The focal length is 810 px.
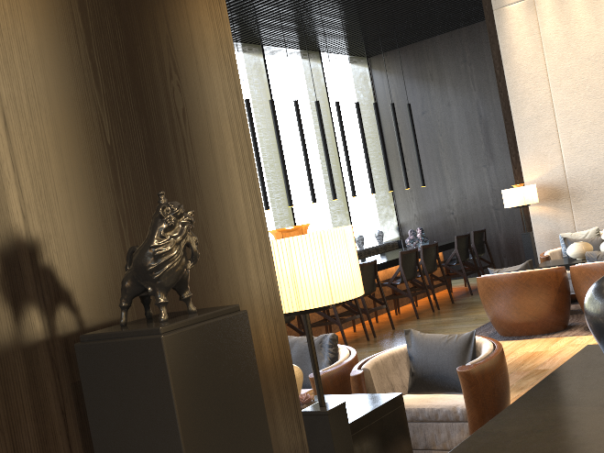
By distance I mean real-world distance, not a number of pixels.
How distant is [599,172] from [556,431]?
696 cm

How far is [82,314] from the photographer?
160 cm

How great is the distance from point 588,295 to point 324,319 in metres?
6.03

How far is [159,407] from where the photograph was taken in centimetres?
140

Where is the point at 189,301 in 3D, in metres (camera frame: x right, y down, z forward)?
(-0.21, 0.14, 1.53)

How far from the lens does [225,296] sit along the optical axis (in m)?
1.97

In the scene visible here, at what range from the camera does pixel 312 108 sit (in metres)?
12.4

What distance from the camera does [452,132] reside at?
13253 millimetres

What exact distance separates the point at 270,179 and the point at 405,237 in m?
3.53

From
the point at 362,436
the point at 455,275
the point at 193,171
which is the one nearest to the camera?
the point at 193,171

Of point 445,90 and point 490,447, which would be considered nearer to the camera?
point 490,447

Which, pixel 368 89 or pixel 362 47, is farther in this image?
pixel 368 89

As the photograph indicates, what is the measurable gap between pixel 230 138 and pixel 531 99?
26.2ft

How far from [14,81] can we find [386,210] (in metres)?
12.6

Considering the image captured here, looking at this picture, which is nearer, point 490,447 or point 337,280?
point 337,280

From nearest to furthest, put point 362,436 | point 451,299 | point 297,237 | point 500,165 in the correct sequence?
point 297,237 < point 362,436 < point 451,299 < point 500,165

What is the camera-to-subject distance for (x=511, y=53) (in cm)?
953

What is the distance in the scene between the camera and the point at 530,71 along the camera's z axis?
9.44 metres

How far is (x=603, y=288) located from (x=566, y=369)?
745mm

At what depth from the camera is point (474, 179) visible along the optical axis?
43.1ft

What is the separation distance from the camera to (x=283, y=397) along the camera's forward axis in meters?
2.09

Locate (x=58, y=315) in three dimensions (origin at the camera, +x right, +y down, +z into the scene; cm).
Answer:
(-48, 17, 156)

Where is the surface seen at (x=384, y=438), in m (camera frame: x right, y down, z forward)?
(0.35, 0.91, 3.49)
